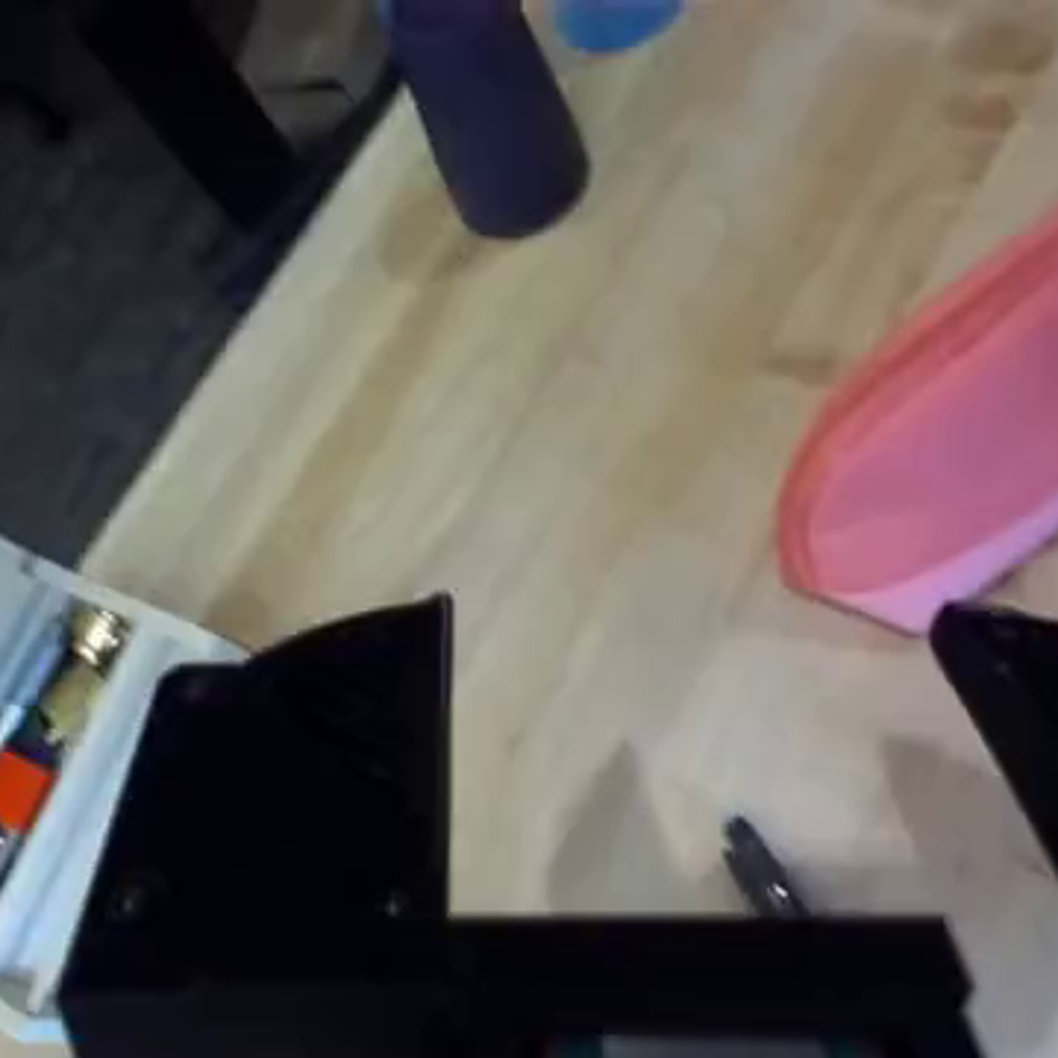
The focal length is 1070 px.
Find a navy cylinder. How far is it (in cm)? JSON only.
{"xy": [477, 74], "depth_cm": 47.2}
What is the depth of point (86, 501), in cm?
173.5
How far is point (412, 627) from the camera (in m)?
0.15
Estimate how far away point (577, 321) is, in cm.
52.6
